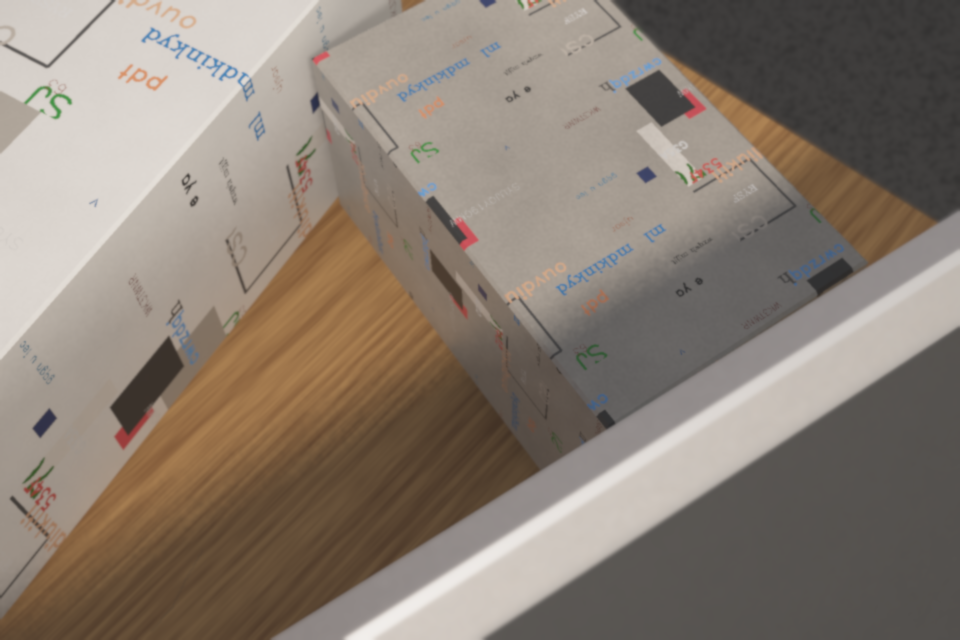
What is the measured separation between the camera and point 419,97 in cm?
29.5

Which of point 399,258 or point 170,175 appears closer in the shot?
point 170,175

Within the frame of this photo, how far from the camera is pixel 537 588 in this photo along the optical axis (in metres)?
0.129

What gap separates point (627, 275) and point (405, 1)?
0.166 m

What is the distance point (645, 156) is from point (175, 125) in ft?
0.352

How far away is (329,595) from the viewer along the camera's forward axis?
0.991 ft

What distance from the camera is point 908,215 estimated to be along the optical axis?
0.354m

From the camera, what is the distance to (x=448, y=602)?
0.409 ft

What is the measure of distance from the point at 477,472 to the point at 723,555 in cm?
18.0

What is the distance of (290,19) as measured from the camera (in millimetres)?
294

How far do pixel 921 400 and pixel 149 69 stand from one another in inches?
7.96

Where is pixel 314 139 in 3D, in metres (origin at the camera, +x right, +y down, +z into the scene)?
(-0.044, -0.048, 0.329)

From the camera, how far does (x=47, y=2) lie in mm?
297

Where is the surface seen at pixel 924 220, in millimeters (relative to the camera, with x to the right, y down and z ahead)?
(127, -28, 353)

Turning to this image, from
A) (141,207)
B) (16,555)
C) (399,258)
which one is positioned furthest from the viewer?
(399,258)

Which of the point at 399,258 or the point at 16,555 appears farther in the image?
the point at 399,258

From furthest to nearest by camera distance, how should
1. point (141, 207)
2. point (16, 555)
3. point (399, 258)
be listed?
point (399, 258)
point (16, 555)
point (141, 207)

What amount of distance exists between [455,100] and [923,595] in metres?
0.173

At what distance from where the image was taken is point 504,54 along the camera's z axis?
301 millimetres

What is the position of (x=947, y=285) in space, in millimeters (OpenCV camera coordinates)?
(54, -4, 142)

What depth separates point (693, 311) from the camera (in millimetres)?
266

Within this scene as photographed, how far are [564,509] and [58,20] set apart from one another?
21.9 cm
